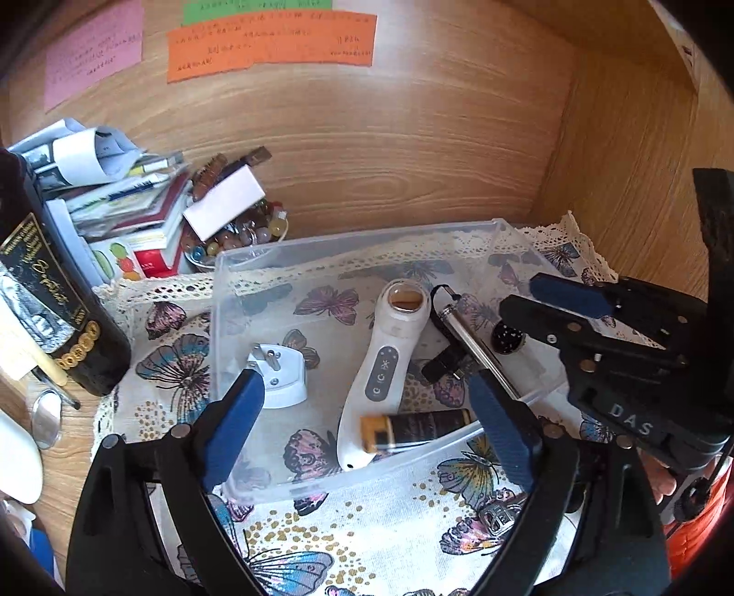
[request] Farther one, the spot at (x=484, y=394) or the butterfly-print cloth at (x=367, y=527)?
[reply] The butterfly-print cloth at (x=367, y=527).
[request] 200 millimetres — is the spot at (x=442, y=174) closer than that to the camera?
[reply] No.
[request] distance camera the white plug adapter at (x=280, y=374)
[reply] 166 millimetres.
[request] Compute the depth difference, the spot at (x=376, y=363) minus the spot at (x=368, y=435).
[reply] 38 millimetres.
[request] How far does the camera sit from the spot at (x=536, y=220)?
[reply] 417 millimetres.
